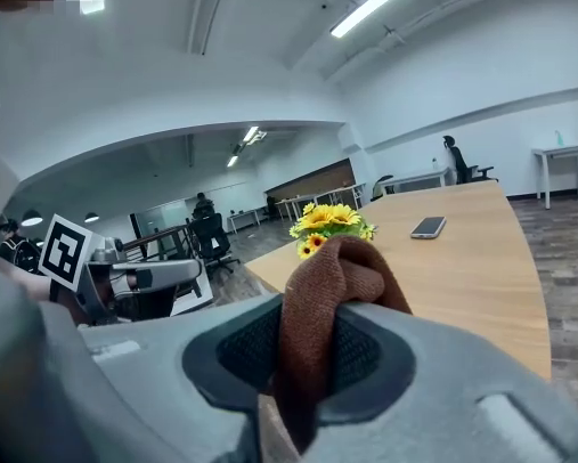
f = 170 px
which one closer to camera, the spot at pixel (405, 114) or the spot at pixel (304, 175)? the spot at pixel (405, 114)
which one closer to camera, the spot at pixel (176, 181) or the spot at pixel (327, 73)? the spot at pixel (327, 73)
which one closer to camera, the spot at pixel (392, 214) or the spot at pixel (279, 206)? the spot at pixel (392, 214)
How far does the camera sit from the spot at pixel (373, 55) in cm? 193 cm
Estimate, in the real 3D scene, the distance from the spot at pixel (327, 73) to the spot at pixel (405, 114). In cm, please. 177 cm
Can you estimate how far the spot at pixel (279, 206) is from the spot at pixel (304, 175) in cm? 141 cm
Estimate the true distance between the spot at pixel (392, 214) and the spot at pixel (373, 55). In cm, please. 348 cm
